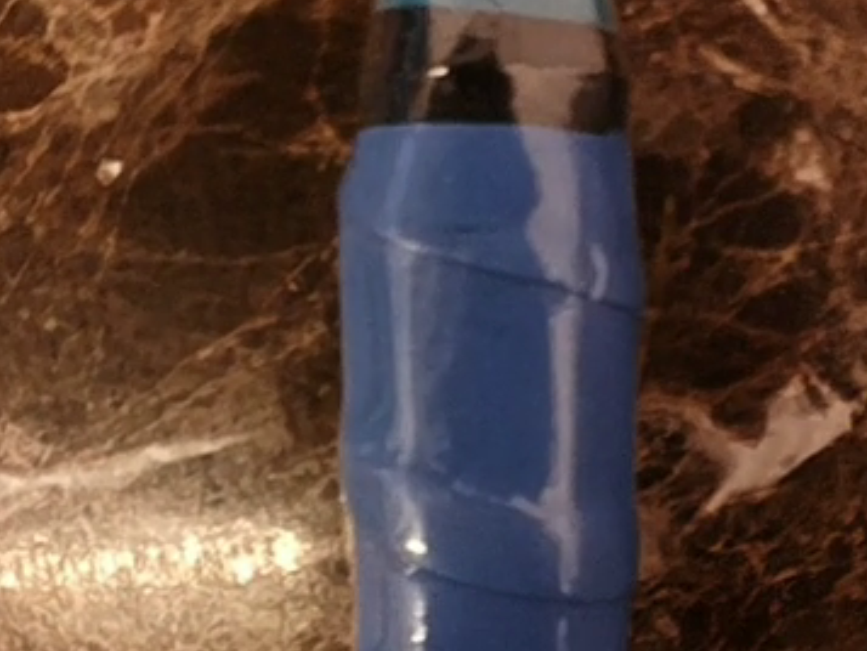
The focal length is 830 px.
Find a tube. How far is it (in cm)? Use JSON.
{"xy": [491, 234], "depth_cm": 6.3}
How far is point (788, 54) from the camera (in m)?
0.078
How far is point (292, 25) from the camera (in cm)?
8.1
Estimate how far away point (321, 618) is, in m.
0.093
